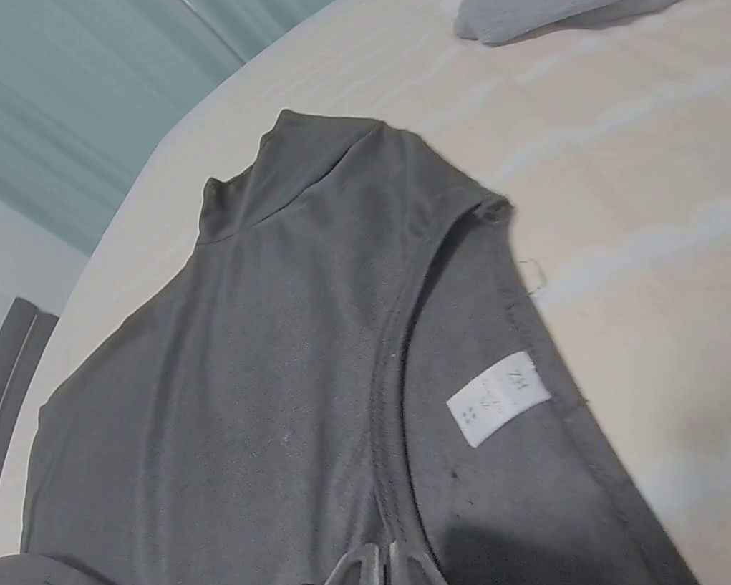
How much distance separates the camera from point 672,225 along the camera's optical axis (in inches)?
4.37

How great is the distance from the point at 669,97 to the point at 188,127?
1106 millimetres

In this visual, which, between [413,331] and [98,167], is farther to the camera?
[98,167]

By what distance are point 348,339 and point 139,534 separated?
0.572ft

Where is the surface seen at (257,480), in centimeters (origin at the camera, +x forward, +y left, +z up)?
(14.5, 4.8, -8.1)

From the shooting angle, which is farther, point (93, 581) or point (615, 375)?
point (93, 581)

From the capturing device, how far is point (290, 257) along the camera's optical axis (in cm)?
22.1

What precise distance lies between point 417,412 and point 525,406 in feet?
0.12

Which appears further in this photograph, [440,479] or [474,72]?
[474,72]

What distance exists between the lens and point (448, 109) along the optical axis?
22.8 cm

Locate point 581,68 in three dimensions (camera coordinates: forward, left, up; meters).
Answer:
(0.185, -0.123, 0.136)

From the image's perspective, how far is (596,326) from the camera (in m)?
0.11

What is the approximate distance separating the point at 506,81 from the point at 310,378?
212 mm

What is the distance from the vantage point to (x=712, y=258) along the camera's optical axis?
0.10m

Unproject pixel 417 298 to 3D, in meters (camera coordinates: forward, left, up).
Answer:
(0.146, -0.020, -0.002)

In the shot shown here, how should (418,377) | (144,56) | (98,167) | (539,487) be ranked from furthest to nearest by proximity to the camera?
1. (98,167)
2. (144,56)
3. (418,377)
4. (539,487)

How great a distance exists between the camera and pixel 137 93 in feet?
4.55

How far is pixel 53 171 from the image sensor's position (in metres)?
1.64

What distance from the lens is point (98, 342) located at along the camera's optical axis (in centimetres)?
40.7

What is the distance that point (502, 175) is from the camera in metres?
0.17

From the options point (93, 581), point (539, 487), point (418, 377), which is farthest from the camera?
point (93, 581)

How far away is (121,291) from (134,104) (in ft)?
4.78

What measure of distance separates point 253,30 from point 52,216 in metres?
1.67
